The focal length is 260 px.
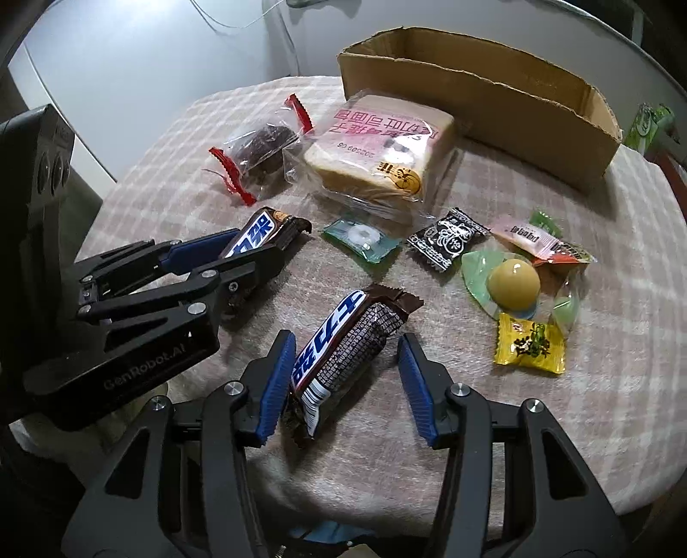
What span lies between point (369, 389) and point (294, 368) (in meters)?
0.037

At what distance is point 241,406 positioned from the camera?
70 mm

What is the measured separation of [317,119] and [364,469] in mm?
286

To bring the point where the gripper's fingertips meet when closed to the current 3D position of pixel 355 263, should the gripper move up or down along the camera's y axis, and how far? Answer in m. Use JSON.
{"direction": "up", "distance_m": 0.041}

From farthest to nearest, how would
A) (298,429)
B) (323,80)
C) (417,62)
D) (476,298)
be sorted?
(323,80)
(417,62)
(476,298)
(298,429)

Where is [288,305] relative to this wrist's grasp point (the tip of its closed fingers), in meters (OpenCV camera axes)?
(-0.032, -0.017, 0.014)

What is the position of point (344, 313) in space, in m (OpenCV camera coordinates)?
(0.000, 0.018, 0.112)

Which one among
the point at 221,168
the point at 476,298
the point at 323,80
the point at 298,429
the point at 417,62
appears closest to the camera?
the point at 298,429

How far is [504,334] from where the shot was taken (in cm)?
10.8

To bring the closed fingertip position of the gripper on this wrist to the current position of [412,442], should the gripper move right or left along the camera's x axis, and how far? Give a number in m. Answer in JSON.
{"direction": "right", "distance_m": 0.030}

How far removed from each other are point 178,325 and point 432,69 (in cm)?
21.9

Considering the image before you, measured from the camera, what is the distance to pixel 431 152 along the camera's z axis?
146 mm

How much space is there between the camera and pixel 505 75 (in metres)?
0.214

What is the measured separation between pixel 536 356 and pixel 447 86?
7.54 inches

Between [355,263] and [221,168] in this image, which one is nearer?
[355,263]

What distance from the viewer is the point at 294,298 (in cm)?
14.6

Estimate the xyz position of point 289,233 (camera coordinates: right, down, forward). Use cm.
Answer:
(-3.2, -2.2, 15.0)

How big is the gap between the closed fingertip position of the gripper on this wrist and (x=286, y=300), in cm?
4.3

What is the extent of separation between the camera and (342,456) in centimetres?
10.2

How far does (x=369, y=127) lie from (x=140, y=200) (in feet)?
0.883

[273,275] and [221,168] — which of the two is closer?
[273,275]

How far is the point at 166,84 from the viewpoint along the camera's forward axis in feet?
1.022

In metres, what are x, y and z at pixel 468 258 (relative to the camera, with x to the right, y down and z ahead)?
(0.068, -0.007, 0.134)

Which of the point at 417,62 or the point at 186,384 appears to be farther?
the point at 417,62

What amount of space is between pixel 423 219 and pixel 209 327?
11.9 centimetres

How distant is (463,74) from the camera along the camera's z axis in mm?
136

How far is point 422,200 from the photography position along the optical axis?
13.4 centimetres
